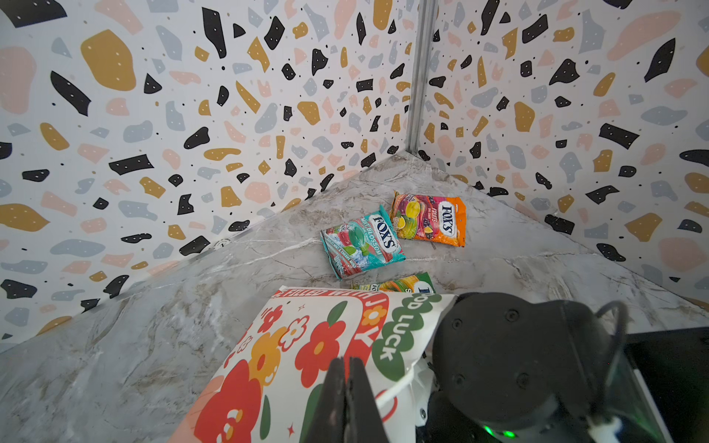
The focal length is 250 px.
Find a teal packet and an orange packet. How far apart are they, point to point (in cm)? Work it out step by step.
Teal packet: at (360, 243), depth ≈ 48.4 cm
Orange packet: at (427, 217), depth ≈ 52.5 cm
Difference across the image ≈ 15.1 cm
Depth difference = 52.5 − 48.4 = 4.1 cm
Distance = √(difference across the image² + depth difference²) = √(15.1² + 4.1²) = 15.6 cm
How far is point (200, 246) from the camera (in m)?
0.563
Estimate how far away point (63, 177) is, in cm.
37.2
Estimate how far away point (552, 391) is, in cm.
9.4
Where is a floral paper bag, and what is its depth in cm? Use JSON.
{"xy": [271, 375], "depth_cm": 16.5}
